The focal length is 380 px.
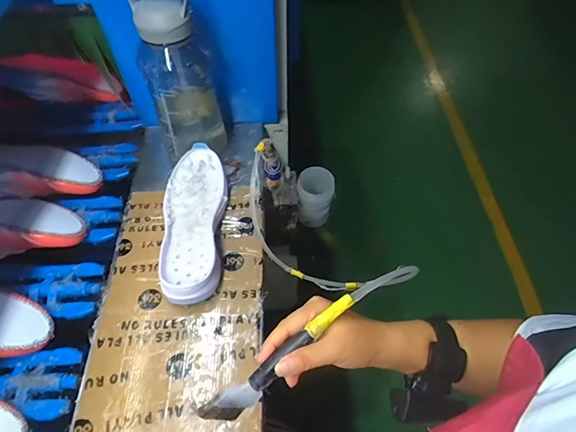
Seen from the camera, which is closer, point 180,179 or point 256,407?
point 256,407

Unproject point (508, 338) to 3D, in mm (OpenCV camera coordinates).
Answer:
(216, 120, 378)

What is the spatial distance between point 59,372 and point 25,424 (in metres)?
0.07

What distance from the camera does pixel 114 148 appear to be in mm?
812

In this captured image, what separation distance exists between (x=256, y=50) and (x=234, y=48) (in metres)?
0.04

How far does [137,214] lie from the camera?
0.66m

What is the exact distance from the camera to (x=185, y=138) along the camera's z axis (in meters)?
0.68

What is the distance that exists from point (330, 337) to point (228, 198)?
370mm

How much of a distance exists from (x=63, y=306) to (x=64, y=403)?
5.87 inches

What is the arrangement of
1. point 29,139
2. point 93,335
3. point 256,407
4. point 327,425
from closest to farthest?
1. point 256,407
2. point 93,335
3. point 29,139
4. point 327,425

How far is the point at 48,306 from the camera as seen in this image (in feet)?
1.98

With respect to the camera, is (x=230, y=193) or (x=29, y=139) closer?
(x=230, y=193)

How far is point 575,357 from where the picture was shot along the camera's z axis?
25.9 centimetres

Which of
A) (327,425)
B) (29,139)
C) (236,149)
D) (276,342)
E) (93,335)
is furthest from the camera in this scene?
(327,425)

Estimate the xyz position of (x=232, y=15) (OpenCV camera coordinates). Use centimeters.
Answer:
(-9.2, -33.2, 63.6)

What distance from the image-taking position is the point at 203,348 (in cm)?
52.6

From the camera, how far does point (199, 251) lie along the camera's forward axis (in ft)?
1.94

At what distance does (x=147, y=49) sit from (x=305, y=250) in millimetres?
1005

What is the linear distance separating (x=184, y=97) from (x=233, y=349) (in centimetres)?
40.7

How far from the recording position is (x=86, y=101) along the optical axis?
2.847ft

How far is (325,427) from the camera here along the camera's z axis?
1173 mm

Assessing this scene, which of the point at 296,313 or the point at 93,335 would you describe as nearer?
the point at 296,313

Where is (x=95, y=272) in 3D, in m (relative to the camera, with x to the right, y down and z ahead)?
(-0.324, 0.096, 0.640)
